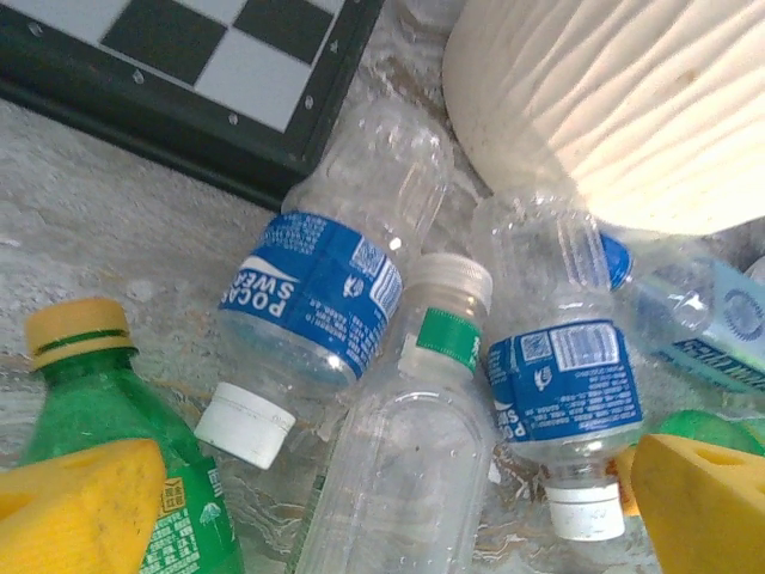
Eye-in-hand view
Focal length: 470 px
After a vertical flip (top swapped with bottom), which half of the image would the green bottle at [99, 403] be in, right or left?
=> left
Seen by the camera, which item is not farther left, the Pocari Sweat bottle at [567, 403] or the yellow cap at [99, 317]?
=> the Pocari Sweat bottle
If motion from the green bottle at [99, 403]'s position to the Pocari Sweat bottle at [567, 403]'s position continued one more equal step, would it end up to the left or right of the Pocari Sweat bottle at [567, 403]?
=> right
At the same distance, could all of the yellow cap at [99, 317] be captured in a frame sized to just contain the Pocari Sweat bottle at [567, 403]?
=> yes
